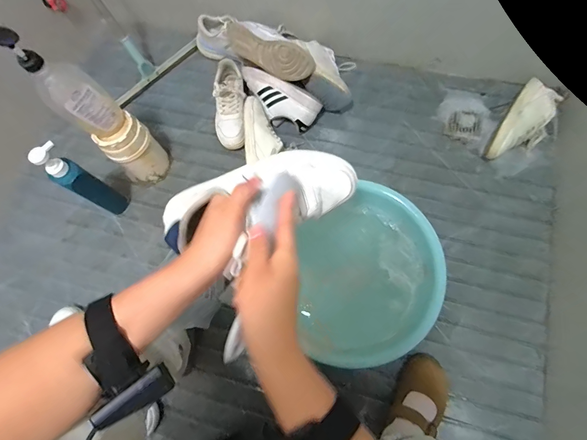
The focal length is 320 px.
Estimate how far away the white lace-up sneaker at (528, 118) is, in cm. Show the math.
Edges: (537, 78), (488, 160)
True size parallel to the image plane ≈ 23.9 cm
Size in the image = √((537 − 488)² + (160 − 78)²) = 96 px
Distance = focal length × true size / size in the image = 320 × 23.9 / 96 = 79.7 cm
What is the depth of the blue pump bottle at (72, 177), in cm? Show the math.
Edges: (34, 148), (121, 213)
True size parallel to the image plane ≈ 25.4 cm
Size in the image = √((121 − 34)² + (213 − 148)²) = 109 px
Distance = focal length × true size / size in the image = 320 × 25.4 / 109 = 74.6 cm
